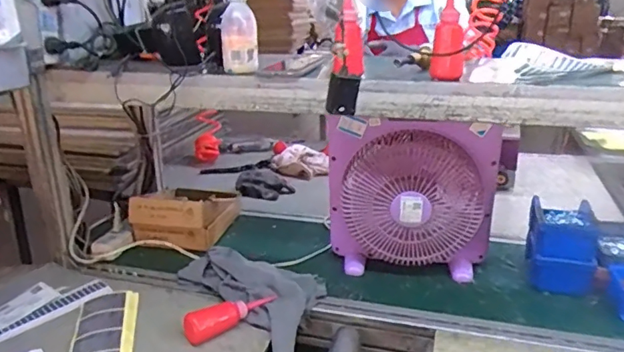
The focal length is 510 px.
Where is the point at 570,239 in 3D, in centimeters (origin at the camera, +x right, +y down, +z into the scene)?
(44.9, 11.1, 88.3)

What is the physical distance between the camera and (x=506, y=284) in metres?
0.966

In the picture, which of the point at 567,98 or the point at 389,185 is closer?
the point at 567,98

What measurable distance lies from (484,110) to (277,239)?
0.573 meters

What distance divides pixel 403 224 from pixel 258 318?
0.308 meters

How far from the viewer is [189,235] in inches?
42.58

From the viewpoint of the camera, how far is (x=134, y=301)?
897 mm

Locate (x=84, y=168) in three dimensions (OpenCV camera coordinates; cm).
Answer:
(-58.8, -1.8, 133.1)

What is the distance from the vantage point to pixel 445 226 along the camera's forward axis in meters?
0.956

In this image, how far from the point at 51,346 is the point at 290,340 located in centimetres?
37.2

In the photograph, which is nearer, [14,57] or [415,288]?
[14,57]

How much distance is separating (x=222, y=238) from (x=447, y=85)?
0.604 m

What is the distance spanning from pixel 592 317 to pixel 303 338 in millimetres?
499

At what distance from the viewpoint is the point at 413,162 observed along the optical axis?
888 mm

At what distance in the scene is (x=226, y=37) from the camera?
0.869 meters

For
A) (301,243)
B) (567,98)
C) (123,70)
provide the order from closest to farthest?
(567,98) < (123,70) < (301,243)

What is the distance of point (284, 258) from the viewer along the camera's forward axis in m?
1.059

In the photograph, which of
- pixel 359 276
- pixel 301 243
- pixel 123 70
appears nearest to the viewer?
pixel 123 70

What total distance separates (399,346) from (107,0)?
2.979 feet

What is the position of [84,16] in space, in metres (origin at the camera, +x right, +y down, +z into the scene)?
(-0.414, -0.291, 0.929)

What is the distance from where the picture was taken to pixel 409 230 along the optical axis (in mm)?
947

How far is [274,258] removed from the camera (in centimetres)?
105.9

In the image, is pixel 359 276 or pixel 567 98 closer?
pixel 567 98
